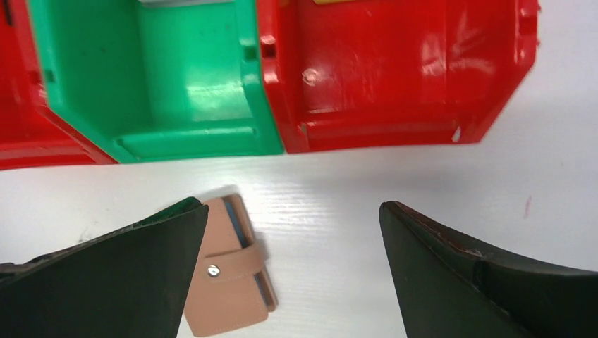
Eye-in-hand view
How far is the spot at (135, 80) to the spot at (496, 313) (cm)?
24.2 centimetres
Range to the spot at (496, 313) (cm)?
6.3 centimetres
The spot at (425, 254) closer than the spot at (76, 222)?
Yes
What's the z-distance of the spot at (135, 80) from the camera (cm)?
22.0 centimetres
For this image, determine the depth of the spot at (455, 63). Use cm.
19.5 centimetres
